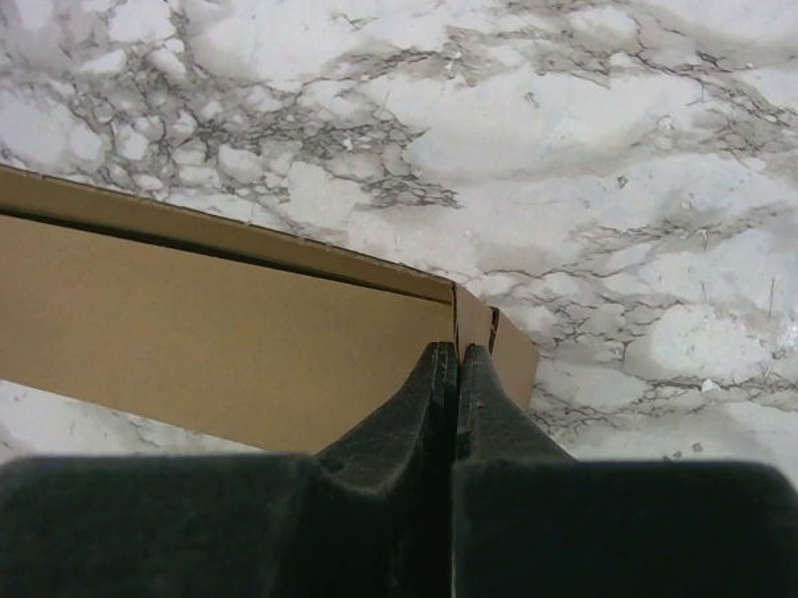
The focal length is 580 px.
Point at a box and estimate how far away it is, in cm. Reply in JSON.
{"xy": [134, 304], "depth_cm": 20.2}
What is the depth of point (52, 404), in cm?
42.5
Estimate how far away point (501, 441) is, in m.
0.082
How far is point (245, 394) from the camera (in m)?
0.192
